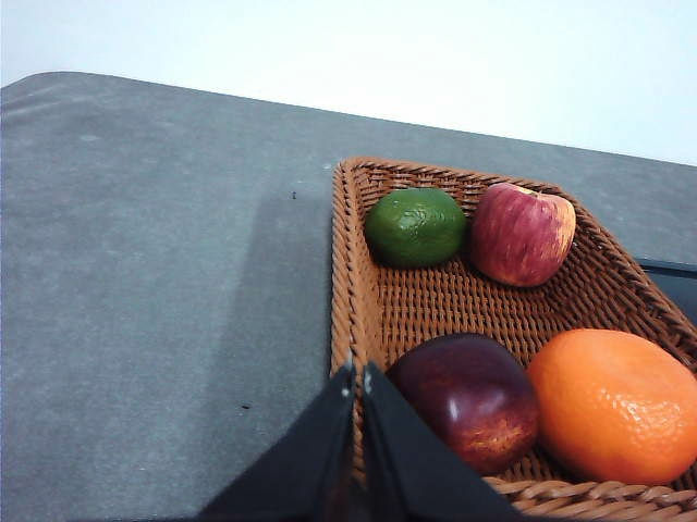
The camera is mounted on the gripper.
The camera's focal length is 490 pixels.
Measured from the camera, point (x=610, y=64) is 0.69 m away.
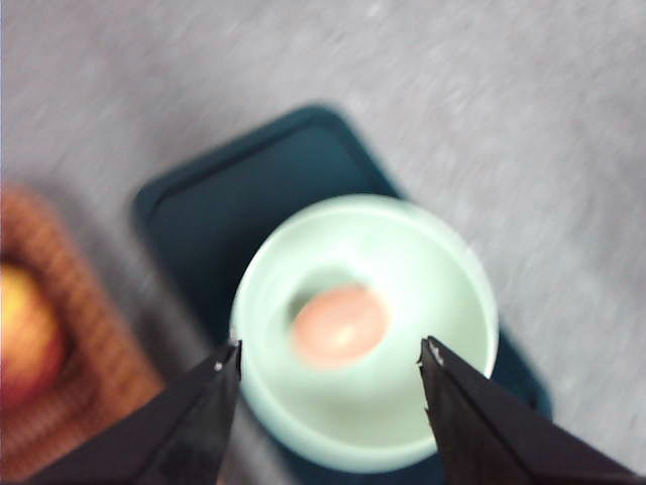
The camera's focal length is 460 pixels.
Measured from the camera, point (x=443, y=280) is 0.27 m away.
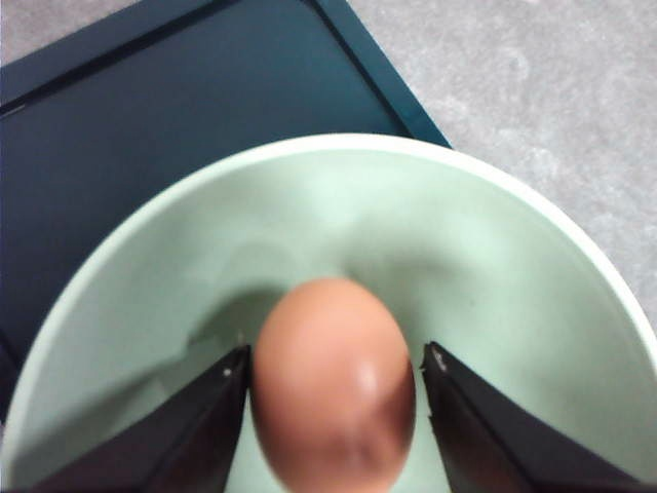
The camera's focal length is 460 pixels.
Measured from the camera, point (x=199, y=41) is 0.17 m away.
